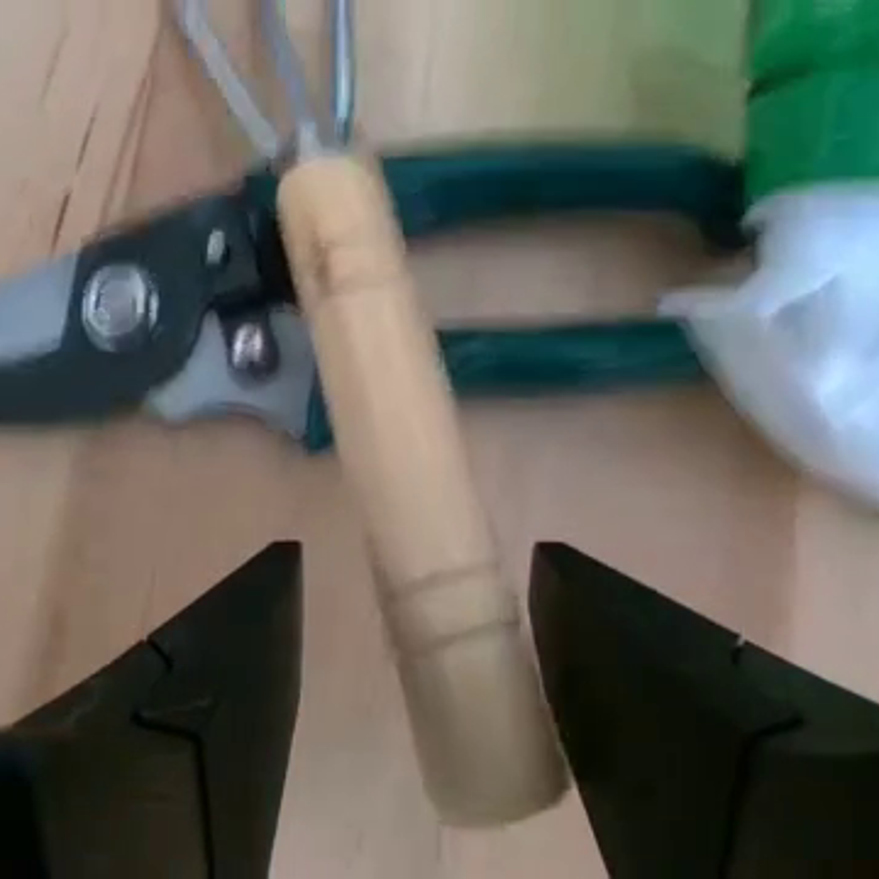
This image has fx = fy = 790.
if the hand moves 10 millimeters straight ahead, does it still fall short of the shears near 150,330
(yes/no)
yes
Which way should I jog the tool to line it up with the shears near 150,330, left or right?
left
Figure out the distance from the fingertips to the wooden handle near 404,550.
approx. 0.015 meters
